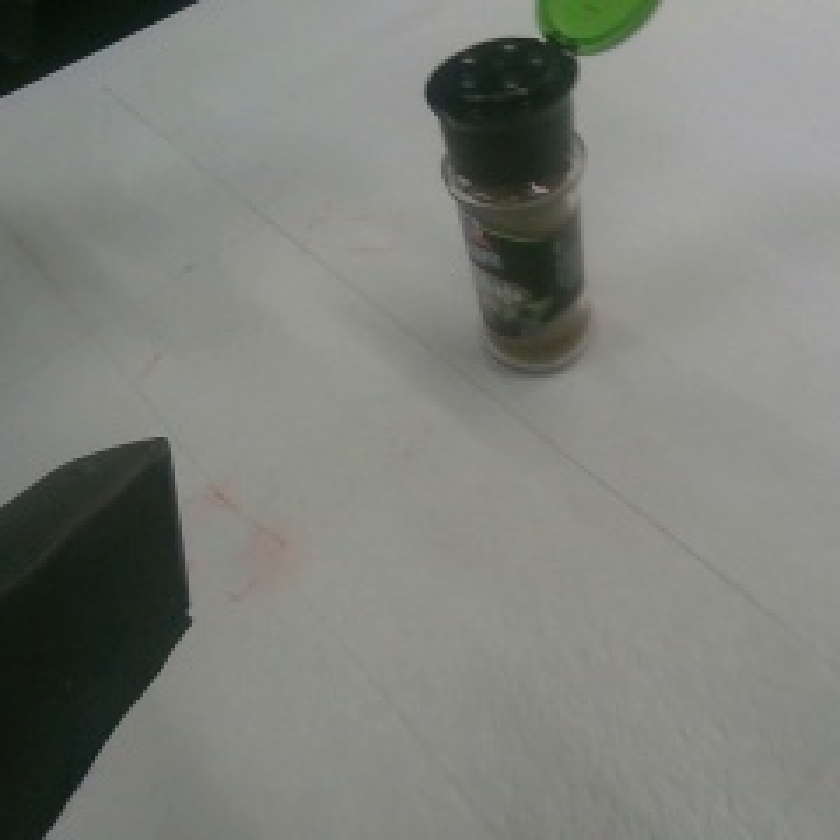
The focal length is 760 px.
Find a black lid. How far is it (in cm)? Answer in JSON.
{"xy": [502, 85], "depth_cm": 19.4}
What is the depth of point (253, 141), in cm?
39.5
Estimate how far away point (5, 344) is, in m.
0.327
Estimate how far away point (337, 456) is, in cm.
26.5
